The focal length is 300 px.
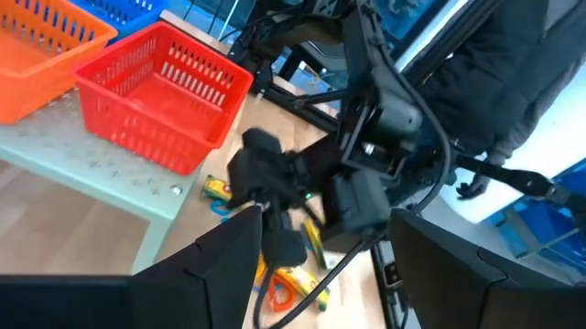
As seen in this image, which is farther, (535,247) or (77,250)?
(535,247)

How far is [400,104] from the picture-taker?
27.2 centimetres

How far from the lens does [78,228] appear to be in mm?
321

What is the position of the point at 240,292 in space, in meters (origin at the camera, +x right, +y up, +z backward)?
(-0.015, -0.034, -0.081)

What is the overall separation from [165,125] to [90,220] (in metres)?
0.208

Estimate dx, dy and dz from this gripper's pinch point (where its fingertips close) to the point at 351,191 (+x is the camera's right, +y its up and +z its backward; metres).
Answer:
(0.041, -0.003, -0.163)

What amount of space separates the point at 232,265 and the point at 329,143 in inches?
9.53

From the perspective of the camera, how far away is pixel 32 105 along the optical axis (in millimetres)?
206

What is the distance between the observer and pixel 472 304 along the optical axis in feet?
0.206

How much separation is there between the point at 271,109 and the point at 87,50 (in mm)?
530

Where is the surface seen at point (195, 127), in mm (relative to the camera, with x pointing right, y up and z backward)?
(-104, 42, -306)

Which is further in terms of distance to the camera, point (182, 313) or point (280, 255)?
point (280, 255)

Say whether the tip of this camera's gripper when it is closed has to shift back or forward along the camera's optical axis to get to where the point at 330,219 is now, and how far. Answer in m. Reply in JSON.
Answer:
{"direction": "forward", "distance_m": 0.167}

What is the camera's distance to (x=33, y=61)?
236mm

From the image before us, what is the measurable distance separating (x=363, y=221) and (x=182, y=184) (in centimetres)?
15.8

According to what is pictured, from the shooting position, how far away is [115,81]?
24.6 centimetres

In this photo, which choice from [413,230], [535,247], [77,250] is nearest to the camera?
[413,230]

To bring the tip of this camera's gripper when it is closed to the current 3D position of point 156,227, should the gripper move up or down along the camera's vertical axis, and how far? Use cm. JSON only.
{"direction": "down", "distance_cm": 2.8}

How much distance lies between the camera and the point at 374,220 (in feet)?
0.831

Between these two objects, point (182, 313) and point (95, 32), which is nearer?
point (182, 313)

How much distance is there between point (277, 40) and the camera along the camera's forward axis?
63.2 cm

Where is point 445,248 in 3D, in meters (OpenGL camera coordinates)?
(0.037, -0.020, -0.073)

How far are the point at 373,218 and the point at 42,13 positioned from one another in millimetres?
324

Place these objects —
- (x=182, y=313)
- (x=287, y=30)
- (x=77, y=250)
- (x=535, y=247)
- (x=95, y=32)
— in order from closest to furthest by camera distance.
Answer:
(x=182, y=313)
(x=95, y=32)
(x=77, y=250)
(x=287, y=30)
(x=535, y=247)

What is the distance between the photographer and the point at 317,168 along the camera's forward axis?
12.16 inches

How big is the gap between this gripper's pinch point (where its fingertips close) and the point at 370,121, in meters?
0.183

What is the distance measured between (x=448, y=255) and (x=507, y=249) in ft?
13.177
